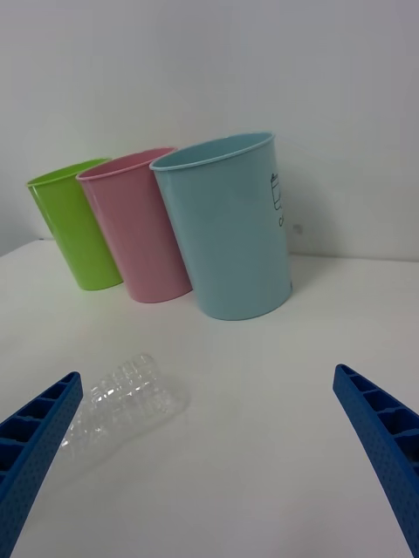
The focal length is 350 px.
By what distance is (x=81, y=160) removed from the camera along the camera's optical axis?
80.3cm

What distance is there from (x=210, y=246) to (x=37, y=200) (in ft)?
1.186

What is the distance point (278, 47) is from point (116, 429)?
518 millimetres

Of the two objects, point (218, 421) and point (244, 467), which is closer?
point (244, 467)

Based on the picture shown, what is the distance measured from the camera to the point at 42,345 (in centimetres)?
55.2

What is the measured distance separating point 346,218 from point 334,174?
2.75 inches

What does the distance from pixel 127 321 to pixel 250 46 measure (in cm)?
44.2

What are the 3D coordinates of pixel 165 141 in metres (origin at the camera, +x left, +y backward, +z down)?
(0.075, -0.637, -0.261)

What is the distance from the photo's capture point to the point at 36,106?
79.1cm

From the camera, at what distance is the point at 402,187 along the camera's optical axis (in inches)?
18.18

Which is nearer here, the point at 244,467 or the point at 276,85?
the point at 244,467

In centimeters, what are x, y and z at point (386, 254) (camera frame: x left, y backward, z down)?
(-27.5, -52.0, -4.2)

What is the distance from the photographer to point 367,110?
0.436m

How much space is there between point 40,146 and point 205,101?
525 mm

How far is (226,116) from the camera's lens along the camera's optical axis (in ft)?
1.784

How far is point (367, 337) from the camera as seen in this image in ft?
1.292

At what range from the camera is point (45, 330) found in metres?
0.592

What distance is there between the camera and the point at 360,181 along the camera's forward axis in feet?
1.598

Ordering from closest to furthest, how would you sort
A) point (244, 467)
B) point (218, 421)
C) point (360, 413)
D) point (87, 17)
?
point (360, 413), point (244, 467), point (218, 421), point (87, 17)

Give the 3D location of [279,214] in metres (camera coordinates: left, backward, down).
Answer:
(-0.096, -0.448, -0.088)

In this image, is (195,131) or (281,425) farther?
(195,131)

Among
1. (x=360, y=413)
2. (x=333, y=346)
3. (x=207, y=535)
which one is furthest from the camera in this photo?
(x=333, y=346)

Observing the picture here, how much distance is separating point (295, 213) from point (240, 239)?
18.9cm
